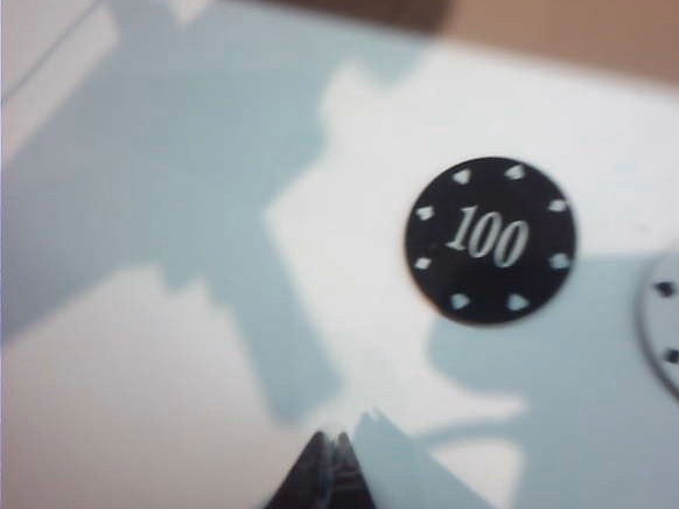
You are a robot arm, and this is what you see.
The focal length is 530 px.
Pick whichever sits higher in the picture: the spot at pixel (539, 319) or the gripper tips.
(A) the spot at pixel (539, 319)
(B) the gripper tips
A

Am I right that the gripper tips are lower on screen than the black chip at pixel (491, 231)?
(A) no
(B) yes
B

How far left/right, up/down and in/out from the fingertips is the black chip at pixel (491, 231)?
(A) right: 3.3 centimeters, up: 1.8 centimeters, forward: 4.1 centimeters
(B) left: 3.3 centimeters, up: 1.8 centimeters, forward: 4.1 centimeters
A

